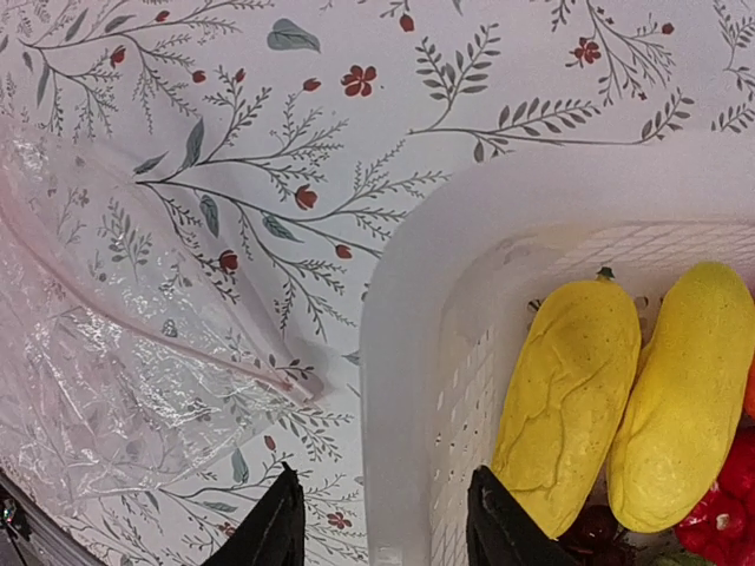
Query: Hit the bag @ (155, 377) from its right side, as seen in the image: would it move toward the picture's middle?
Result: no
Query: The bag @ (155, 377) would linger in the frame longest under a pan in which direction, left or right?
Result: left
